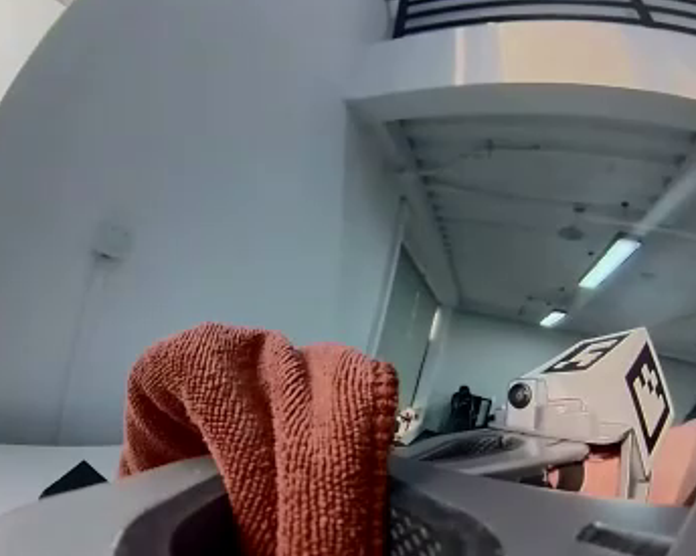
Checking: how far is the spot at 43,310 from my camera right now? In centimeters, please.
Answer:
approx. 46.8 cm
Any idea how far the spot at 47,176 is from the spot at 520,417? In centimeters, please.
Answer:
approx. 84.4 cm
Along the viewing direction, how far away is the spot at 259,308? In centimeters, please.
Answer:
approx. 110.7 cm
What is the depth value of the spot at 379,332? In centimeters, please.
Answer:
approx. 212.1 cm
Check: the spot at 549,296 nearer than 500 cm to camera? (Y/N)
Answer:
Y
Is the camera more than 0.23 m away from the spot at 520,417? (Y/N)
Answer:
N
